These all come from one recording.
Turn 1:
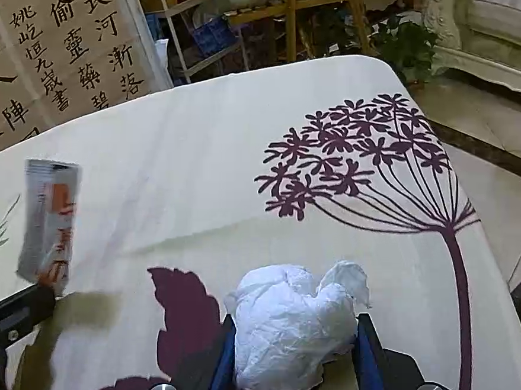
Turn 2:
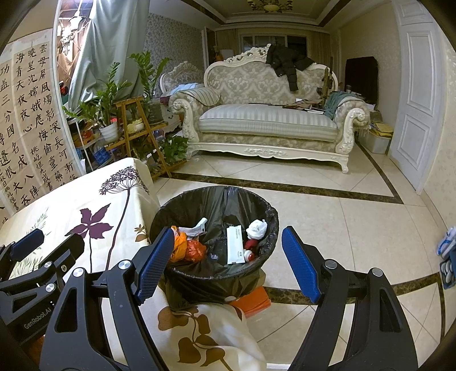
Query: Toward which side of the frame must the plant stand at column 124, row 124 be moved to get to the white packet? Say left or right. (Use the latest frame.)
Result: right
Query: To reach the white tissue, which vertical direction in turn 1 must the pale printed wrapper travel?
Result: down
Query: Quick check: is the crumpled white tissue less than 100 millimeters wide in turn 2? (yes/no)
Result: yes
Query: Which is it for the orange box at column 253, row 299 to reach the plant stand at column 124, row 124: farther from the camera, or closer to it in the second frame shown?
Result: farther
